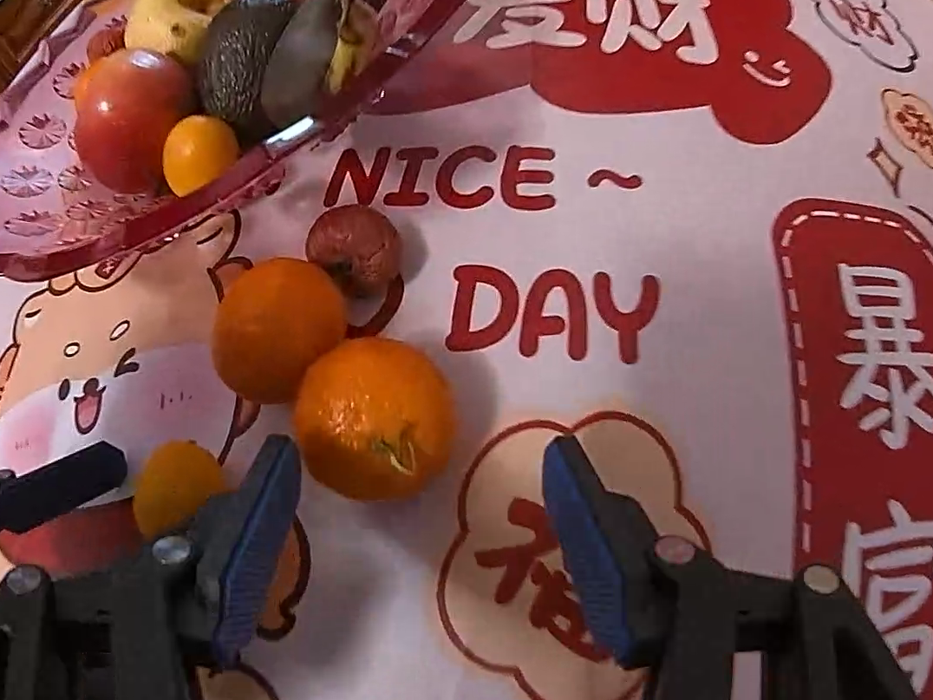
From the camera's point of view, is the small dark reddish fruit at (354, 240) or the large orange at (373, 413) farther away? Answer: the small dark reddish fruit
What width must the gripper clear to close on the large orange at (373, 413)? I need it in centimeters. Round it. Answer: 4 centimeters
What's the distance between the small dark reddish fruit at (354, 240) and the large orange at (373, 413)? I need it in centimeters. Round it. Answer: 6 centimeters
